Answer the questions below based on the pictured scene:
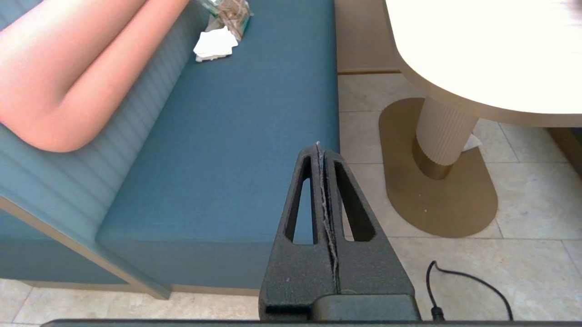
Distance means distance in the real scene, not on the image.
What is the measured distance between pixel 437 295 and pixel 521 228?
0.405 metres

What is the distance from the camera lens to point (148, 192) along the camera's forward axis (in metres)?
0.679

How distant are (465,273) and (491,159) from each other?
0.523 meters

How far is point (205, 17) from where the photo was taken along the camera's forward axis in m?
1.158

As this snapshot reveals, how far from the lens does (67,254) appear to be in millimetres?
716

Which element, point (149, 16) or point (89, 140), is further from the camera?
point (149, 16)

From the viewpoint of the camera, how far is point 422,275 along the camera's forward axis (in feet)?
3.006

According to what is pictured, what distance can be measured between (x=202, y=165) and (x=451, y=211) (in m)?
0.860

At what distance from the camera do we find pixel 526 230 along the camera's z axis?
0.983 metres

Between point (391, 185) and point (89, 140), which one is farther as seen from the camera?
point (391, 185)

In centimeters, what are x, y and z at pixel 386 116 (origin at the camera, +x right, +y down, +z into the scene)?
(44.5, -23.8, 136.4)

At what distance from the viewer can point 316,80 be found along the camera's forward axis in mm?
867

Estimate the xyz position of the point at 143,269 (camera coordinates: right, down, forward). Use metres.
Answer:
(-0.397, 0.274, 0.788)

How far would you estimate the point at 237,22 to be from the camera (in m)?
1.072

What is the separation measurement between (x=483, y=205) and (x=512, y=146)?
14.41 inches

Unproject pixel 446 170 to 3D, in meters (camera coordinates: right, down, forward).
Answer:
(0.590, 0.009, 1.104)

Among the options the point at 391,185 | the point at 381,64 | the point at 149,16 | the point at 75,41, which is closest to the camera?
the point at 75,41

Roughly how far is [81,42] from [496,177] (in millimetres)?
1356

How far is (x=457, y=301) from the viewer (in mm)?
863

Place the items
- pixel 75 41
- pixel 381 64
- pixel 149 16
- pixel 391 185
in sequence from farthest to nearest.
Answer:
pixel 381 64 > pixel 391 185 > pixel 149 16 > pixel 75 41

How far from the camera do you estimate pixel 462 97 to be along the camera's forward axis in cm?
34.7

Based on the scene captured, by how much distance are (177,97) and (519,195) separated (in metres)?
1.237

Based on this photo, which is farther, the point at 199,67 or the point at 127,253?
the point at 199,67
